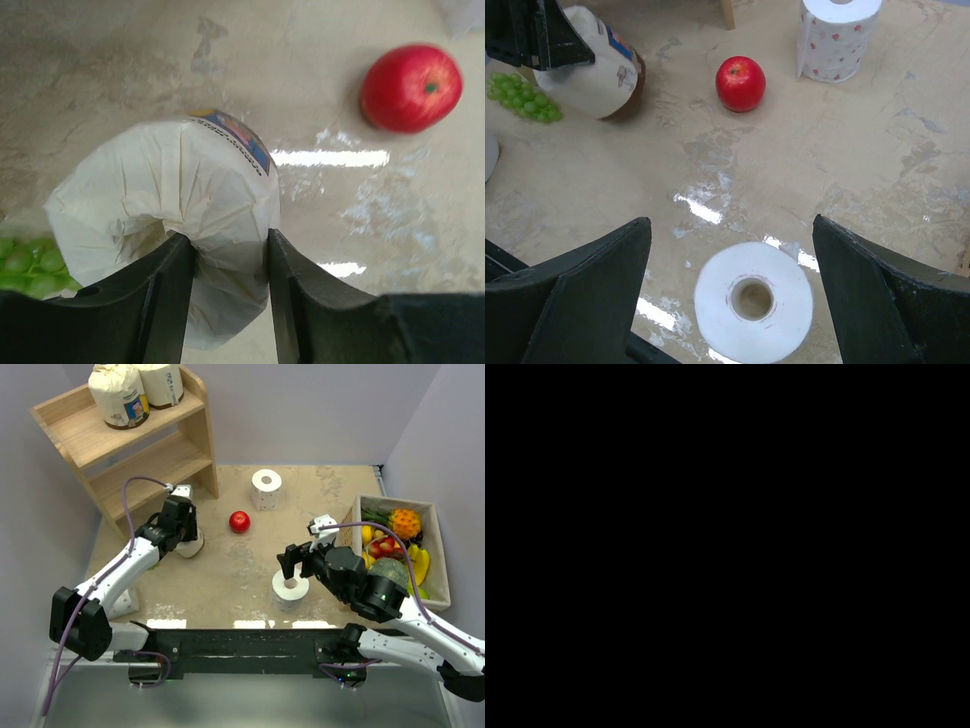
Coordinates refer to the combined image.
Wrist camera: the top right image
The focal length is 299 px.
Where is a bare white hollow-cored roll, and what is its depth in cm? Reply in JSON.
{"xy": [712, 299], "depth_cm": 27.7}
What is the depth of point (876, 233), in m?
0.392
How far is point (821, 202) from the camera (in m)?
0.416
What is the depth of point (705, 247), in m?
0.414
